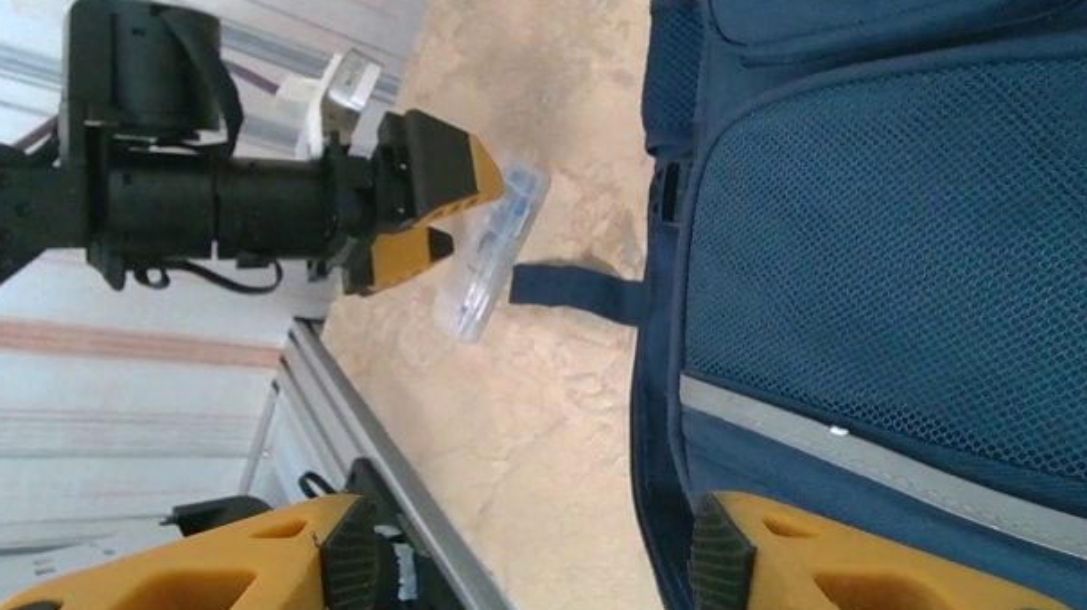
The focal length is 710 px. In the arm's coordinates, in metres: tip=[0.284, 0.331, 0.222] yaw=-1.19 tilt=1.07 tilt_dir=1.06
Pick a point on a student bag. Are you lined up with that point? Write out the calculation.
Student bag: at (894, 239)
Where the gripper would land if it went straight down: (918, 504)
Error right in the image ≈ 0.004 m
Error up in the image ≈ 0.066 m
Image right, in the arm's axes = (cos(yaw), sin(yaw)) = (cos(-1.19), sin(-1.19)) = (0.372, -0.928)
Image up, in the arm's axes = (-sin(yaw), cos(yaw)) = (0.928, 0.372)
Move = error right × image right + error up × image up = 0.004 × (0.372, -0.928) + 0.066 × (0.928, 0.372) = (0.063, 0.021) m
Target = tip + move = (0.284, 0.331) + (0.063, 0.021) = (0.347, 0.352) m
Length of the move = √(0.063² + 0.021²) = 0.066 m
Lined up (within 0.02 m)? 0.066 ≥ 0.02, so no
